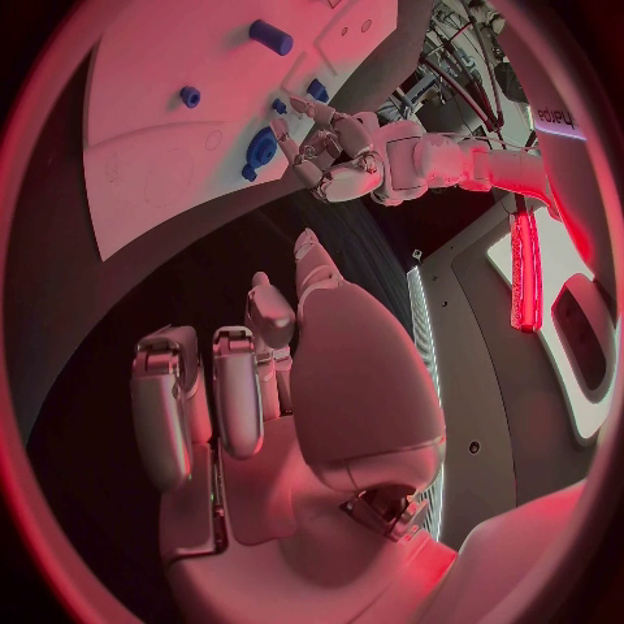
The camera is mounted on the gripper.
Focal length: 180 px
direct distance the surface at (407, 248)–the surface at (194, 229) (metres) ... 3.38
camera range to the surface at (252, 191) (metres) ... 0.37
the surface at (442, 239) distance to camera (metres) ... 2.51
the surface at (290, 124) distance from lens (metres) ... 0.24
the surface at (377, 272) depth value (metres) ... 1.78
real distance the surface at (290, 124) to the surface at (252, 191) (metres) ... 0.17
est. distance the surface at (442, 239) to the surface at (372, 274) (metres) ... 2.15
